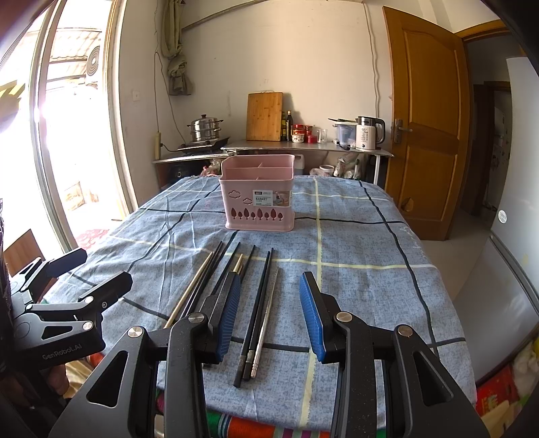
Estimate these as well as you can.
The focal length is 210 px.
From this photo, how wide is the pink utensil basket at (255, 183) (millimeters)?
139
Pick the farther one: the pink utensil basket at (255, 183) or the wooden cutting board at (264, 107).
wooden cutting board
